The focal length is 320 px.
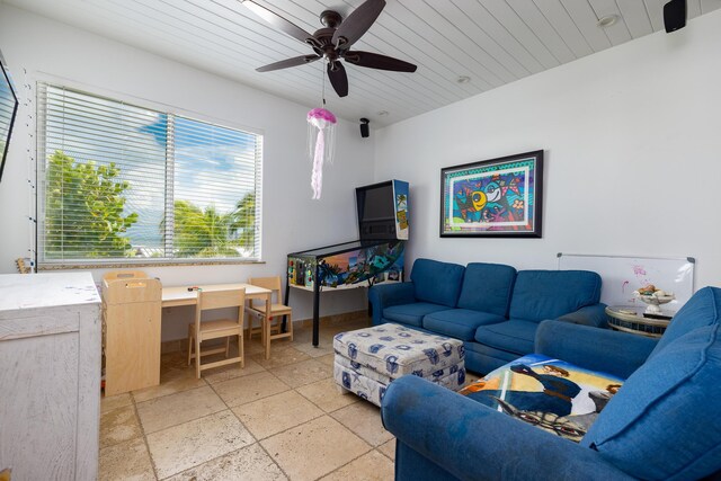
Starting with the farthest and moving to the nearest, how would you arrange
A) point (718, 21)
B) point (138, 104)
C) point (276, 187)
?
point (276, 187) > point (138, 104) > point (718, 21)

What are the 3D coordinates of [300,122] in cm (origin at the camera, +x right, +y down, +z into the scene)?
(-78, -153, 409)

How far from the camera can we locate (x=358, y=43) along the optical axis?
9.04 feet

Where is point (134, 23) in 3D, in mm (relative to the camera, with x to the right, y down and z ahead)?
(-1820, -1752, 2543)

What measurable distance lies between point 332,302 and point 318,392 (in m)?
2.04

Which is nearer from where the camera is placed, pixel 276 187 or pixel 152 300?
pixel 152 300

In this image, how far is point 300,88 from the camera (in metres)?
3.59

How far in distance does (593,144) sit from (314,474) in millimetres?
3342

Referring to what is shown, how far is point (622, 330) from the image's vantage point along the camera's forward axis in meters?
2.11

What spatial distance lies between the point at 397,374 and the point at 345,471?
0.59 m

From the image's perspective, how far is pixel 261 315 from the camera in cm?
327

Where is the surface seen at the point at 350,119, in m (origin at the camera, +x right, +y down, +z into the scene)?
(-0.14, -1.74, 4.56)

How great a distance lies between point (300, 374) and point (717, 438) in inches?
101

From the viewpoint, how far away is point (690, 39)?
7.80 feet

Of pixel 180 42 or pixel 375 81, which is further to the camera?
pixel 375 81

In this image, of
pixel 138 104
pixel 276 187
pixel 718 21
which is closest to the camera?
pixel 718 21

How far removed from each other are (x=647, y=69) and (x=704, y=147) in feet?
2.53

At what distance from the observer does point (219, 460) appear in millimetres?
1665

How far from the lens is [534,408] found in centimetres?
131

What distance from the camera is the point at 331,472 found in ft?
5.19

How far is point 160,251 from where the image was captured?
314 centimetres

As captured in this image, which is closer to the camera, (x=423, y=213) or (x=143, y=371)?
(x=143, y=371)

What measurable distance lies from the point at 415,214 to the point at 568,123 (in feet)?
6.50
